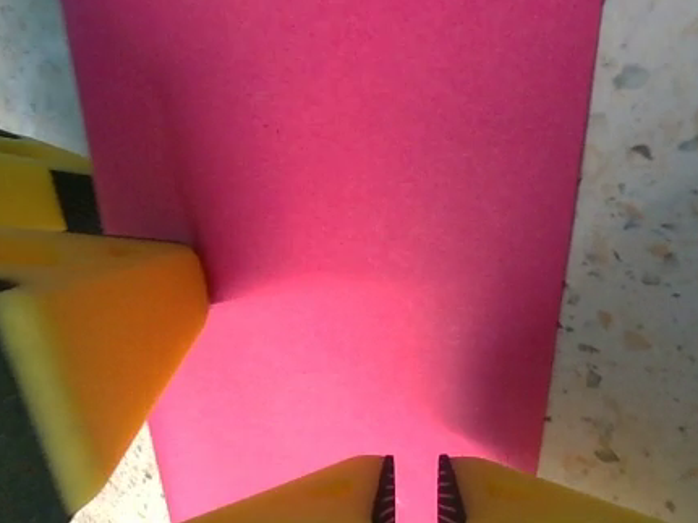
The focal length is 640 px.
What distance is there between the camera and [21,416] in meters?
0.083

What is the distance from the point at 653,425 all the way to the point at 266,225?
0.218 feet

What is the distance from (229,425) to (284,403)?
2.0 cm

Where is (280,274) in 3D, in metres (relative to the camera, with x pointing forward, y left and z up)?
(0.110, 0.011, -0.002)

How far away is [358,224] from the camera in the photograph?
9.6 cm

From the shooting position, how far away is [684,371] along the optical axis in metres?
0.073

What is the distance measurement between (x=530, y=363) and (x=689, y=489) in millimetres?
25

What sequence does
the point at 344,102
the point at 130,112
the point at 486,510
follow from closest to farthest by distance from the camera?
the point at 486,510 < the point at 344,102 < the point at 130,112

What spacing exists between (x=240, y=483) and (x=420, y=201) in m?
0.084

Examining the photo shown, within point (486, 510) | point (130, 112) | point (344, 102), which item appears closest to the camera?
point (486, 510)

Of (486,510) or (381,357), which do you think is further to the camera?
(381,357)

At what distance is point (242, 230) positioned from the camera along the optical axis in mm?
112

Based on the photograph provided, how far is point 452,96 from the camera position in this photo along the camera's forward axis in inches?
3.16

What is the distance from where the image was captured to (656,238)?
0.229 feet

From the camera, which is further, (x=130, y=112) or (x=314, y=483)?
(x=130, y=112)

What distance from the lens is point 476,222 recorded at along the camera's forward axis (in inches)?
3.31

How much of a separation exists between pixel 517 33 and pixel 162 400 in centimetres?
11.2

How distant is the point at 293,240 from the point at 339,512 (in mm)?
47

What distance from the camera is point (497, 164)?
3.13 inches

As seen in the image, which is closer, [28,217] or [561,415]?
[561,415]

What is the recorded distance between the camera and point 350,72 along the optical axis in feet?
0.292

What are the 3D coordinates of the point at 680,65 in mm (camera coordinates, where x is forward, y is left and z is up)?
(62, -34, 20)

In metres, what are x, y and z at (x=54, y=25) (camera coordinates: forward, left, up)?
(0.152, 0.068, 0.055)
